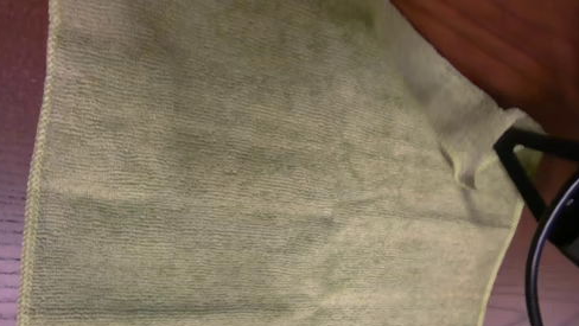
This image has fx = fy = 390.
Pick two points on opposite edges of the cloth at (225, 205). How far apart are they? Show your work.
True span ≈ 32.8 cm
Endpoints: (28, 198), (518, 217)
Apparent span = √((518 − 28)² + (217 − 198)²) = 490 px
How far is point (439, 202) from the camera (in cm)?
28.0
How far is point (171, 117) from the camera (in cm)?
19.4
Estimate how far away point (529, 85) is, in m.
0.29
